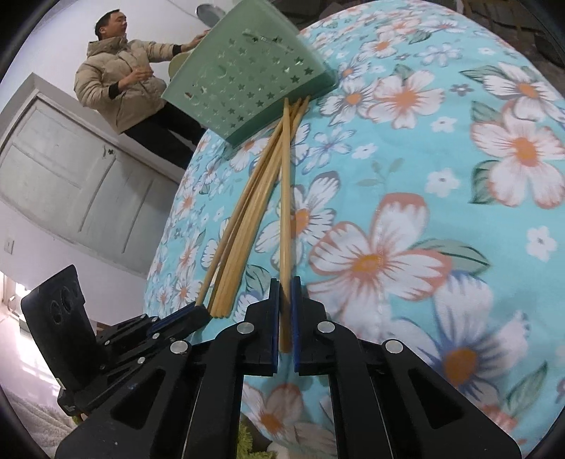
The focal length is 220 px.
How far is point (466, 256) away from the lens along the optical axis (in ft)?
0.223

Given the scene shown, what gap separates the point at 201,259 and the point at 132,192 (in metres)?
1.622

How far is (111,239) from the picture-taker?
3.912 feet

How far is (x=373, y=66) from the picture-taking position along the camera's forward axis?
0.156 metres

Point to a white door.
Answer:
(71,184)

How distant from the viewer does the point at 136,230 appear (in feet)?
4.473

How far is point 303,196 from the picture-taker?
151mm

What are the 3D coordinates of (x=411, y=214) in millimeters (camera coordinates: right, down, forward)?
(60, -9, 94)

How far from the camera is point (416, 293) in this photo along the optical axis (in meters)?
0.078

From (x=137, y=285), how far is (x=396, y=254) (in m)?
1.638

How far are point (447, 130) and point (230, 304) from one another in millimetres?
190

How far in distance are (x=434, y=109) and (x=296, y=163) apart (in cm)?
11.6

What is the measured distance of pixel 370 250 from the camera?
0.102 m

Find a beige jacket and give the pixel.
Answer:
(119, 77)

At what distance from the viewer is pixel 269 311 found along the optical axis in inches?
3.53

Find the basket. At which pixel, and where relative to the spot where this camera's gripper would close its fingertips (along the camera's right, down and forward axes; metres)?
(247,71), offset (-0.047, -0.213, 0.057)

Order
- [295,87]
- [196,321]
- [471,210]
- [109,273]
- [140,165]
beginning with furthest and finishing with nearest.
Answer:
[140,165] > [109,273] > [295,87] > [196,321] > [471,210]

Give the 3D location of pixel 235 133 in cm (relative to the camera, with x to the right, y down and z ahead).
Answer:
(-7.4, -13.8, 27.4)

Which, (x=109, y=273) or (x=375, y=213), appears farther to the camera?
(x=109, y=273)

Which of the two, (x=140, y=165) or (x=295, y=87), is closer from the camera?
(x=295, y=87)
